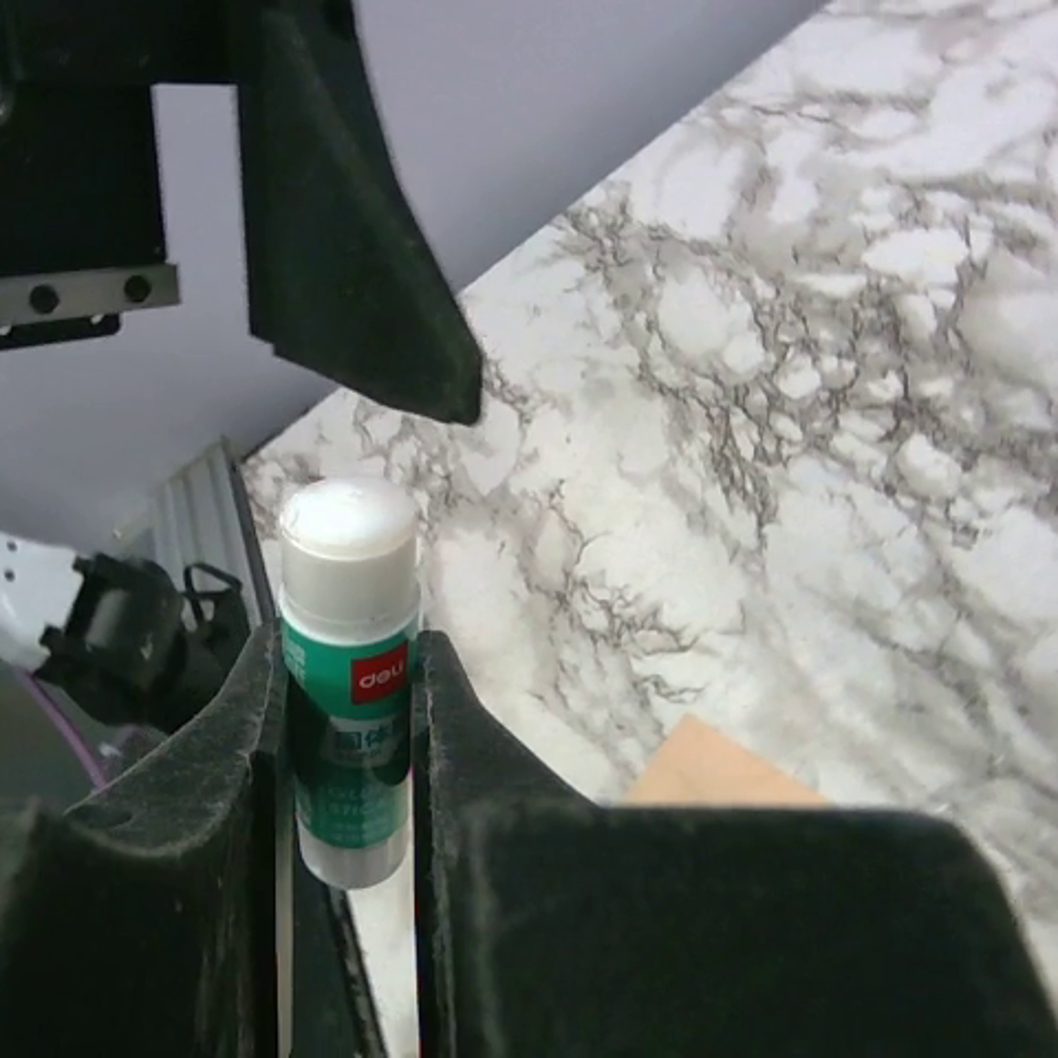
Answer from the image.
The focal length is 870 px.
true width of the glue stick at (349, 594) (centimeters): 1.5
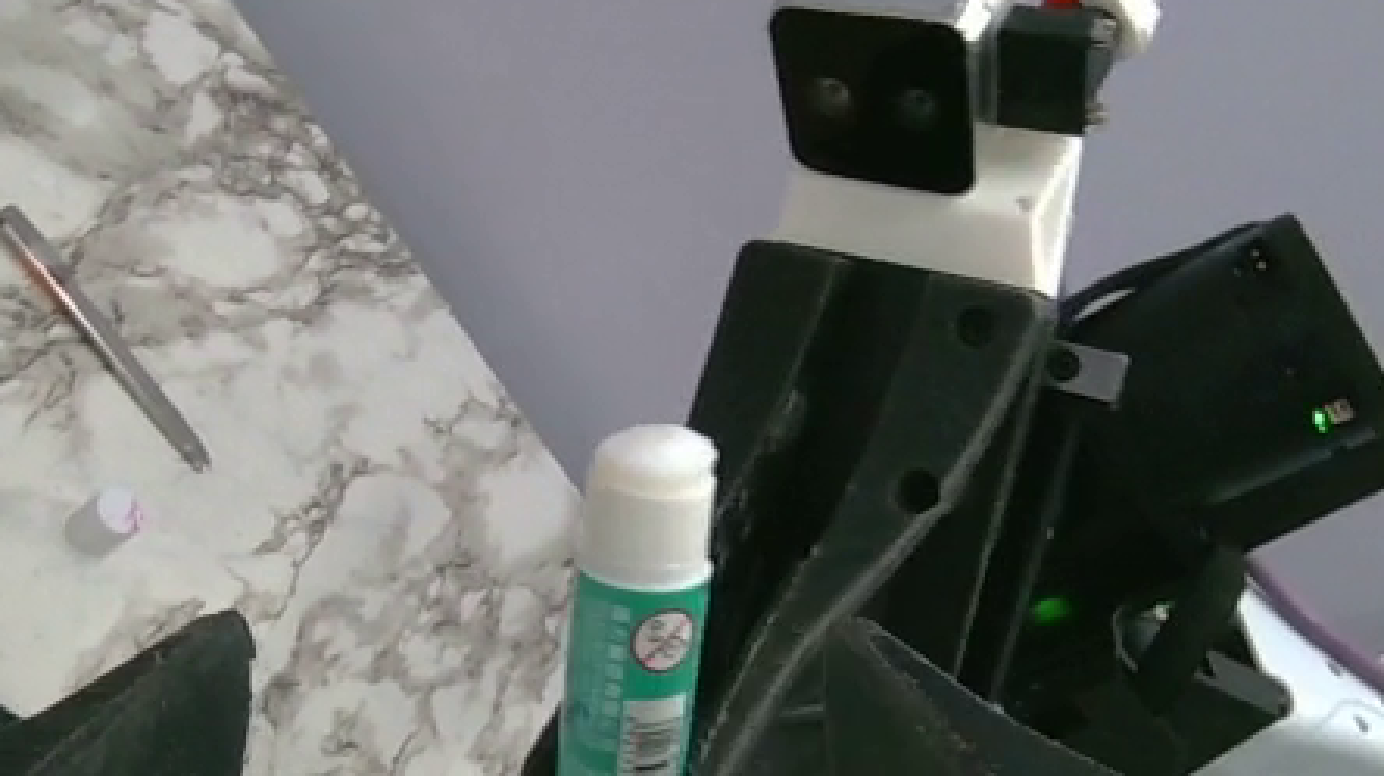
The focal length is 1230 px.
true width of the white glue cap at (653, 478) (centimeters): 1.8
